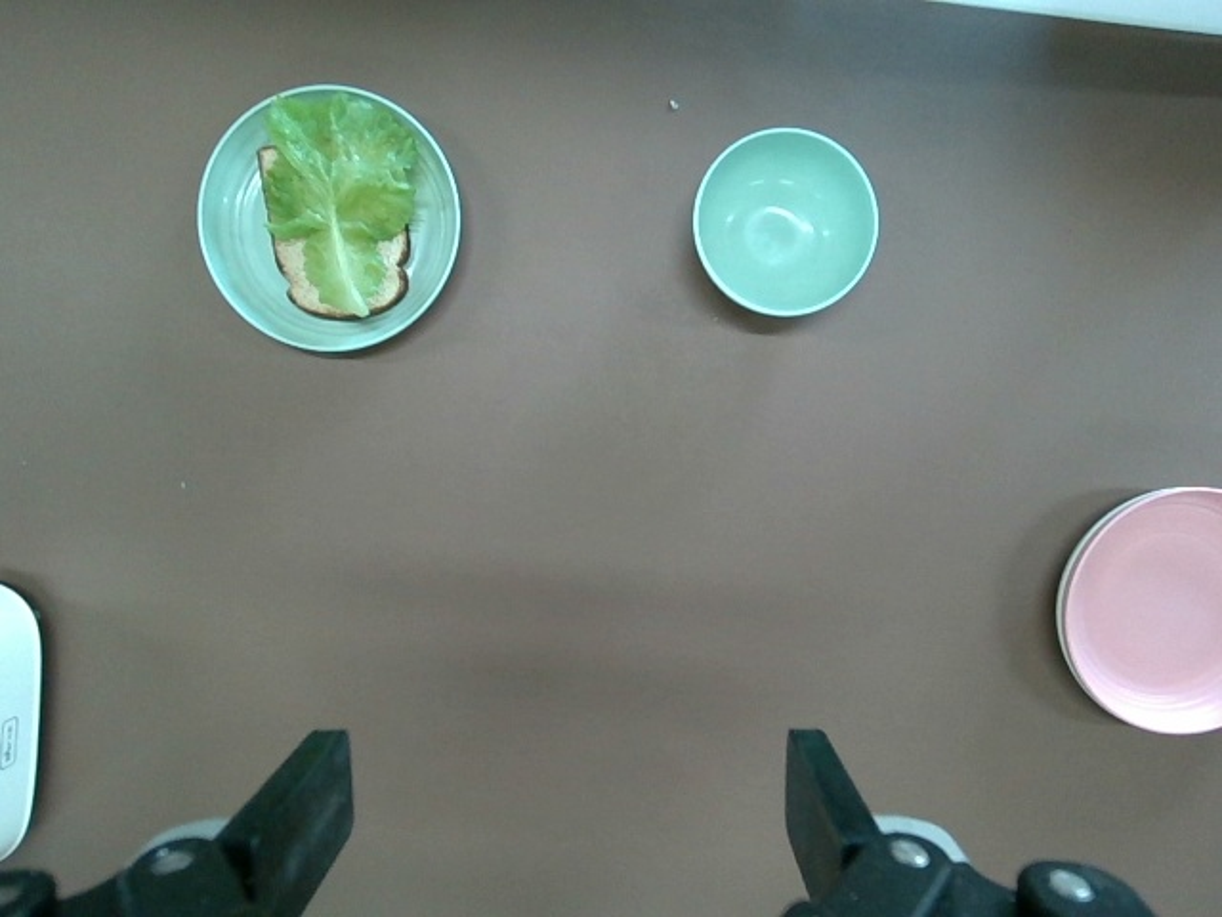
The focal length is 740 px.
Question: the light blue cup near (787, 205) how wide
(in inches) Number only.
Answer: 5.3

